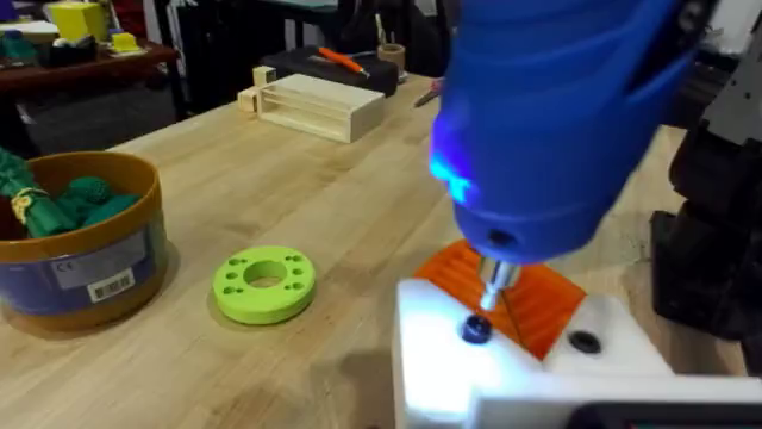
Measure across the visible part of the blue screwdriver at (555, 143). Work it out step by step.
True size: about 5.1 cm
Opposite edges: (438, 113), (637, 164)
Apparent size = sqrt((637 - 438)^2 + (164 - 113)^2) = 205 px
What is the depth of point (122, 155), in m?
0.39
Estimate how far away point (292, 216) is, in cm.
49.9
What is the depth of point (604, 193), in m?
0.11
